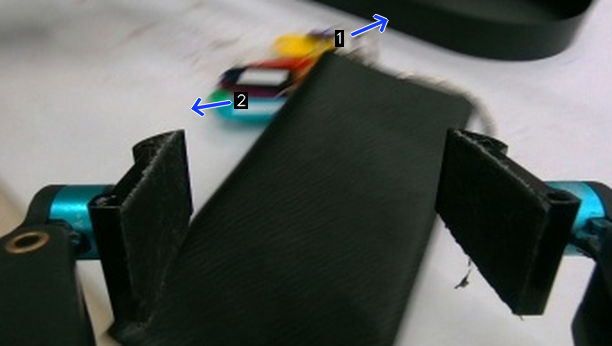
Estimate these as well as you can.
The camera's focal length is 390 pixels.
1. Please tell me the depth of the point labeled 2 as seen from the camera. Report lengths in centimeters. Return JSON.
{"estimate_cm": 24.5}
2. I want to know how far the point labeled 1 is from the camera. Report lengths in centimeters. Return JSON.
{"estimate_cm": 31.7}
